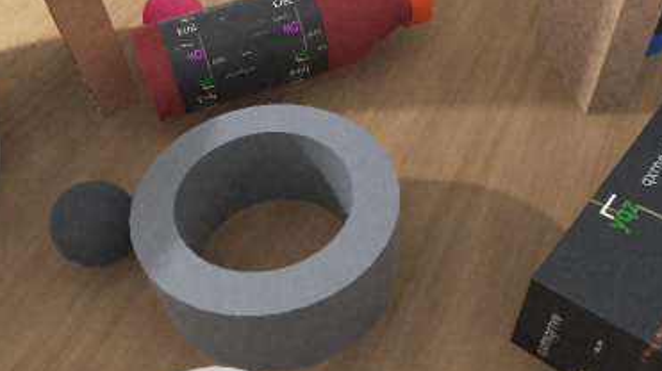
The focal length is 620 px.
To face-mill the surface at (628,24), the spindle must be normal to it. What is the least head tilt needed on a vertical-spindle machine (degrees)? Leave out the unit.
90
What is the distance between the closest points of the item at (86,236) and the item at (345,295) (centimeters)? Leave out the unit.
0.8
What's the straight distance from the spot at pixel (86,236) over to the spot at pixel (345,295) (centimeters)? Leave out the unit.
12.1
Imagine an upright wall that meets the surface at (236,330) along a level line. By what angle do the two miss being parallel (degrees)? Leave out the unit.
0
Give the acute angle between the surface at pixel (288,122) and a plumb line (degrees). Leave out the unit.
90
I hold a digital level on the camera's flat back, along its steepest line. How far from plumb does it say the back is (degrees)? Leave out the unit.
49
